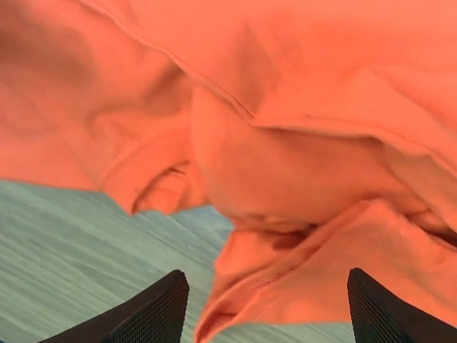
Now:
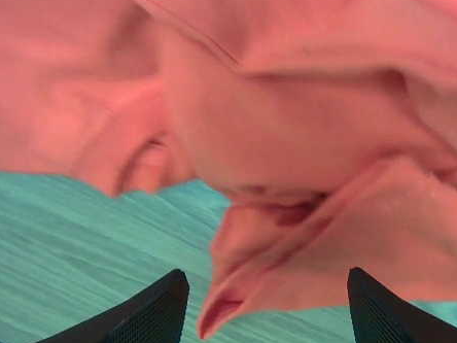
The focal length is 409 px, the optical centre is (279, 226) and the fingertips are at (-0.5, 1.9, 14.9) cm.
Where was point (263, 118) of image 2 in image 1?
[269, 161]
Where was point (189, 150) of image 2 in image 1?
[206, 182]
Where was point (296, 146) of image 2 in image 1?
[295, 185]
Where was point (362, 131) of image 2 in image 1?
[348, 177]
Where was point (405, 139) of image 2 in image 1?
[381, 186]
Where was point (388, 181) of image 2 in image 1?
[367, 218]
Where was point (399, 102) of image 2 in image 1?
[378, 158]
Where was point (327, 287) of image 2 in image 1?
[312, 305]
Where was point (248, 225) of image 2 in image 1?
[249, 246]
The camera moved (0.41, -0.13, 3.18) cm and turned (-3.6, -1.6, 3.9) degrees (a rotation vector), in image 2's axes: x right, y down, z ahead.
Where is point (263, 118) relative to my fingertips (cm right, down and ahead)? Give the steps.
Match in image 1: (269, 161)
Lens distortion: small
Corrected for the turn = (269, 161) rotated by (3.6, 1.6, -3.9) degrees = (275, 135)
Disparity in y = 135 − 118 = 17 px
Pixels from centre = 135 − 226 = -91 px
Depth = (focal length × move down − pixels from centre × move ahead) / disparity = (409 × (-0.13) − (-91) × 3.18) / 17 = (-53.17 − (-289.38)) / 17 = 236.21 / 17 = 13.9 cm
Right of the camera = (x − centre x) × depth / focal length = (263 − 279) × 13.9 / 409 = -0.5 cm
Down from the camera = (y − centre y) × depth / focal length = (118 − 226) × 13.9 / 409 = -3.7 cm
Offset = (right, down, depth) − fingertips = (-0.5, -3.7, 13.9) − (-0.5, 1.9, 14.9) = (0.0, -5.6, -1.0) cm
Is that point where the fingertips would close? no
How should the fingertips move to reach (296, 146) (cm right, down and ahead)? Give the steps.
Match in image 1: (295, 185)
Lens distortion: small
Corrected for the turn = (295, 185) rotated by (3.6, 1.6, -3.9) degrees = (303, 157)
Disparity in y = 157 − 146 = 11 px
Pixels from centre = 157 − 226 = -69 px
Depth = (focal length × move down − pixels from centre × move ahead) / disparity = (409 × (-0.13) − (-69) × 3.18) / 11 = (-53.17 − (-219.42)) / 11 = 166.25 / 11 = 15.1 cm
Right of the camera = (x − centre x) × depth / focal length = (296 − 279) × 15.1 / 409 = 0.6 cm
Down from the camera = (y − centre y) × depth / focal length = (146 − 226) × 15.1 / 409 = -3.0 cm
Offset = (right, down, depth) − fingertips = (0.6, -3.0, 15.1) − (-0.5, 1.9, 14.9) = (1.1, -4.9, 0.2) cm
Is that point where the fingertips would close? no
